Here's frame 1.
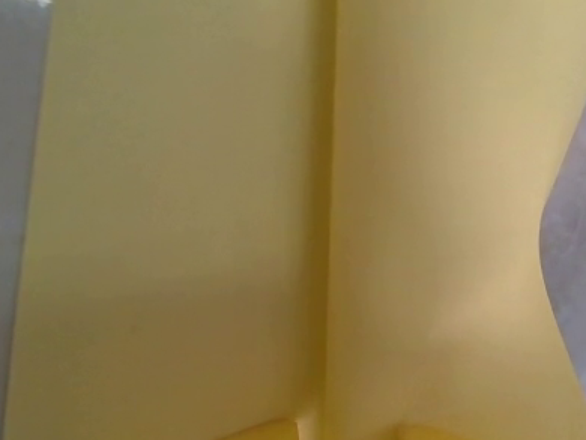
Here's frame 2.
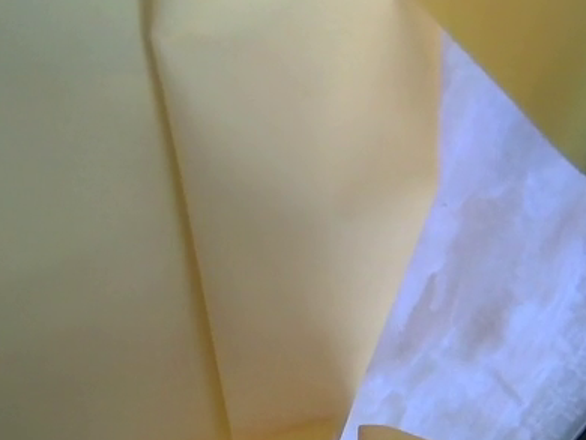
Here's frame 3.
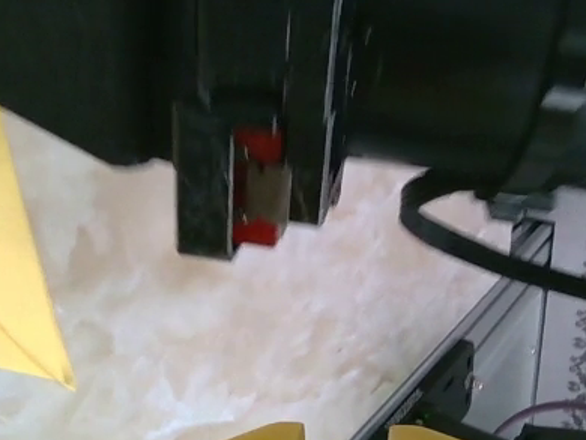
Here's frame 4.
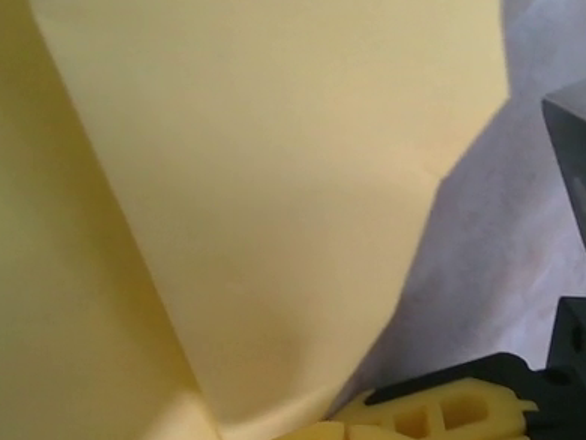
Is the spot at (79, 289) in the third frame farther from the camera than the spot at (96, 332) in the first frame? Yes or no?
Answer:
Yes.
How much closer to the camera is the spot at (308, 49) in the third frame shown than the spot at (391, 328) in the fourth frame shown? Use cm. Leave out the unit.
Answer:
7.8
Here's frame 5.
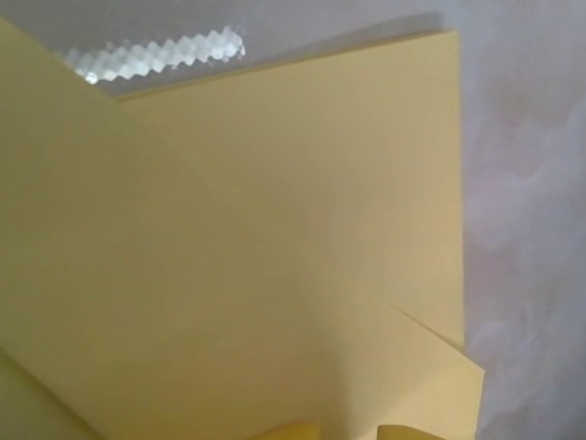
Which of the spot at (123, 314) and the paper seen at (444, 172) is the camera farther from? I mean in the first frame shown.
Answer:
paper seen at (444, 172)
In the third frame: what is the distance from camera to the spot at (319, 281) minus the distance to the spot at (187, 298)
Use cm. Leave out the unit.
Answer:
6.4
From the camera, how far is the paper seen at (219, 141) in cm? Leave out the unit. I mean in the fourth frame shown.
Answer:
9.2
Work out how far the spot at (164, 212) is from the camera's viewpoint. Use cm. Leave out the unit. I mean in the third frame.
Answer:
20.1
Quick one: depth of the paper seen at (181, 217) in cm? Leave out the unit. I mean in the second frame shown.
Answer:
7.2
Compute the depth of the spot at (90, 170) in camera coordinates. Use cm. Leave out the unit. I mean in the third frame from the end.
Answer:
17.7
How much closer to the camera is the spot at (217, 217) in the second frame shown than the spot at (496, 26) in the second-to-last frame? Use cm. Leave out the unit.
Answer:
6.7
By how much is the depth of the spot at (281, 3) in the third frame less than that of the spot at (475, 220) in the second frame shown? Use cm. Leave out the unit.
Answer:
6.0
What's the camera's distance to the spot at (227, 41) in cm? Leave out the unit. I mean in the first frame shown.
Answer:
6.2
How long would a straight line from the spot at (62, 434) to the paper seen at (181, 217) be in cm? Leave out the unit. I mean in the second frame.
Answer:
3.0
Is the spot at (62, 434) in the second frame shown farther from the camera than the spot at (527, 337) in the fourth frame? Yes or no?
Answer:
No.
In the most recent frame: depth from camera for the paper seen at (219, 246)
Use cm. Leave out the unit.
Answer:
7.4
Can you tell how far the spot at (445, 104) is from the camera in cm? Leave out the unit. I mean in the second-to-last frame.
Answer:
13.6
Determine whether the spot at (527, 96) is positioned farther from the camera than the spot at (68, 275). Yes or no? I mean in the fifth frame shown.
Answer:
Yes.
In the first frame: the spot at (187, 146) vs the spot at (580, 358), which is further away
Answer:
spot at (580, 358)
